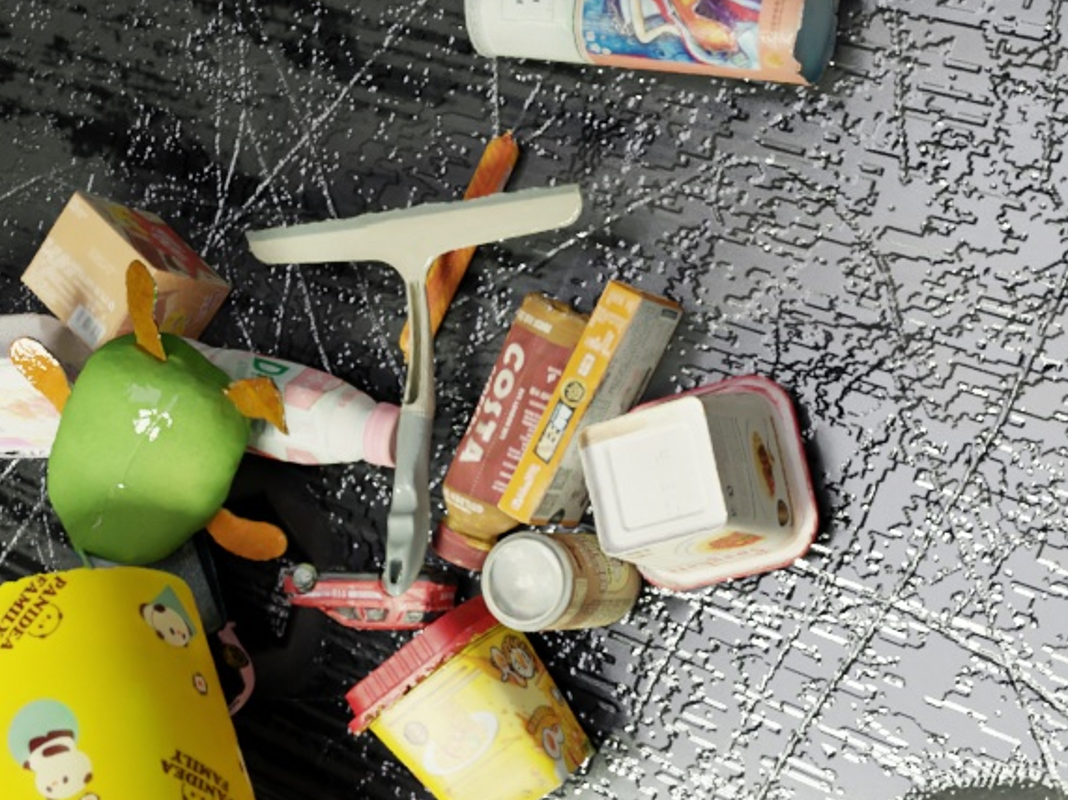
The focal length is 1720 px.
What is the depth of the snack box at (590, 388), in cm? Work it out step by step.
Edges: (646, 292), (530, 524)
Real size ≈ 15.9 cm
Size in pixels = sqrt((646 - 530)^2 + (524 - 292)^2) = 259 px
Distance from the camera = focal length * real size / size in pixels = 1720 * 15.9 / 259 = 105.6 cm
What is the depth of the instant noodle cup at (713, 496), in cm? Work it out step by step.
Edges: (592, 513), (808, 461)
Real size ≈ 12.8 cm
Size in pixels = sqrt((808 - 592)^2 + (513 - 461)^2) = 222 px
Distance from the camera = focal length * real size / size in pixels = 1720 * 12.8 / 222 = 99.2 cm
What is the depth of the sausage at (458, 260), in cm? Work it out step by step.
Edges: (511, 134), (408, 351)
Real size ≈ 15.7 cm
Size in pixels = sqrt((511 - 408)^2 + (351 - 134)^2) = 240 px
Distance from the camera = focal length * real size / size in pixels = 1720 * 15.7 / 240 = 112.5 cm
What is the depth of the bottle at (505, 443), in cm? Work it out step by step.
Edges: (549, 298), (458, 566)
Real size ≈ 17.9 cm
Size in pixels = sqrt((549 - 458)^2 + (566 - 298)^2) = 283 px
Distance from the camera = focal length * real size / size in pixels = 1720 * 17.9 / 283 = 108.8 cm
